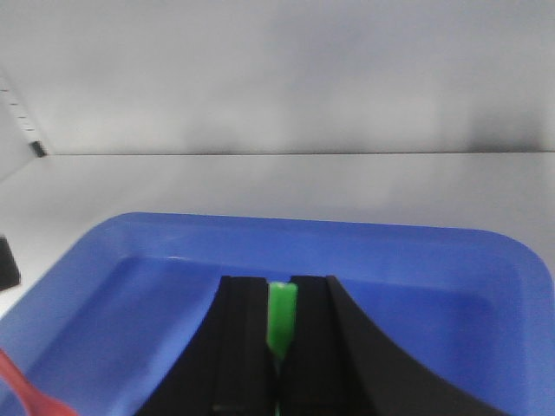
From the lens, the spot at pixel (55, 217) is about 0.468 meters away.
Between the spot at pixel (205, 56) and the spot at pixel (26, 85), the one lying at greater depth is the spot at pixel (26, 85).
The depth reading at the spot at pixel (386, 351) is 0.075 meters.
